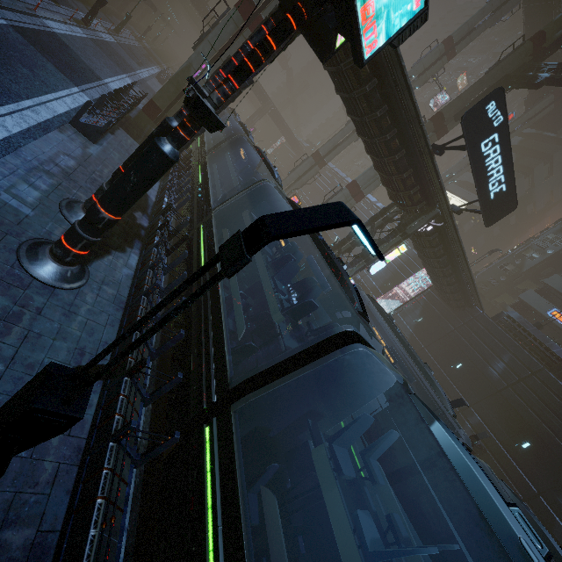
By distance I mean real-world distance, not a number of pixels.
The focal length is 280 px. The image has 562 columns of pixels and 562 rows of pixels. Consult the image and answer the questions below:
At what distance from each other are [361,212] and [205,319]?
133 feet

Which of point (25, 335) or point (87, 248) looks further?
point (87, 248)

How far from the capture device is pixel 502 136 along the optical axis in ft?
44.9

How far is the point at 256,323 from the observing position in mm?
9352

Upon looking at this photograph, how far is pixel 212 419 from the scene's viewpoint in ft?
17.4

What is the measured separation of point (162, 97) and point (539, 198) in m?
58.5

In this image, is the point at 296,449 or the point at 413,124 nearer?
the point at 296,449

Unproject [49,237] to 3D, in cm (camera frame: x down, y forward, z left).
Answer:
(-107, 691, 569)

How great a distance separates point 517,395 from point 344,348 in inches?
977

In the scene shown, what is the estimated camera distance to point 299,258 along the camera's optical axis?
992 cm

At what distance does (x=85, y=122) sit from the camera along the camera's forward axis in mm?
11141

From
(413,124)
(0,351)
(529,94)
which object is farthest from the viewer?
(529,94)

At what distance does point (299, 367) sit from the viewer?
5.55 m

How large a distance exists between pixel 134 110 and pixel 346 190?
18.4m

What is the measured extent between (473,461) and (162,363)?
7.95 metres

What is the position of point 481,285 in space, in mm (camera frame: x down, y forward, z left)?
(644, 37469, -26755)

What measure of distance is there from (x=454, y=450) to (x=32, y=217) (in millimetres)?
9764

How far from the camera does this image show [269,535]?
12.6 ft

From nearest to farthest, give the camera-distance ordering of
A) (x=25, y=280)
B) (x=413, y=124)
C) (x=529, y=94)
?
(x=25, y=280) → (x=413, y=124) → (x=529, y=94)

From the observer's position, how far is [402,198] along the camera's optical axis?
59.4ft

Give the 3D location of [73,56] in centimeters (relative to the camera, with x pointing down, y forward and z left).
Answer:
(-1264, 1584, 1170)

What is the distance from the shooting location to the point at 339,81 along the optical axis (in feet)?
46.2

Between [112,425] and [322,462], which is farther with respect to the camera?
[112,425]
